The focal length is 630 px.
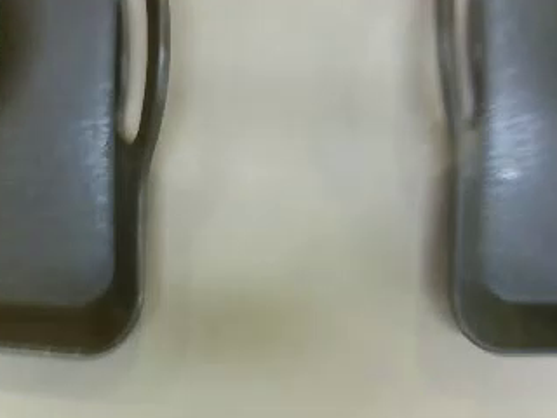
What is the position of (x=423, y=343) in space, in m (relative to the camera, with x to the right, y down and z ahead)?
(0.074, 0.066, 0.309)

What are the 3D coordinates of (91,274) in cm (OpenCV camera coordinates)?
(-9.3, 3.2, 30.3)

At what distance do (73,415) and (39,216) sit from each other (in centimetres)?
11.0

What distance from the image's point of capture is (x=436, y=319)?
30.8 cm

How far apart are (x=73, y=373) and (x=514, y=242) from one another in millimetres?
236

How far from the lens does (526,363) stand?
0.311 meters

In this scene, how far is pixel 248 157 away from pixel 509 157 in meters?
0.126

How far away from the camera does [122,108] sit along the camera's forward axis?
0.294m

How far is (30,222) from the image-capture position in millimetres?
300

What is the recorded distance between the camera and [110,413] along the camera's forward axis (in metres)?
0.317

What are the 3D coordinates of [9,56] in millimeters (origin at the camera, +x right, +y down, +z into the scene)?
(-132, -79, 291)

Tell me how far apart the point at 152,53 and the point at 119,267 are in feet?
0.343

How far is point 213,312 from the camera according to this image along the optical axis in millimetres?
309

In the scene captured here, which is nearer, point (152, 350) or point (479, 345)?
point (479, 345)

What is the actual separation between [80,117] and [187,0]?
76 millimetres

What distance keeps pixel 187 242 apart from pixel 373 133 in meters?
0.104

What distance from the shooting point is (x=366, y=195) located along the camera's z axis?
301mm

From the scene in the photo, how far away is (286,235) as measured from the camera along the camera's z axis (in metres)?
0.304

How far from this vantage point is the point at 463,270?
28.4 cm

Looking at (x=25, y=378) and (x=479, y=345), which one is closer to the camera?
(x=479, y=345)
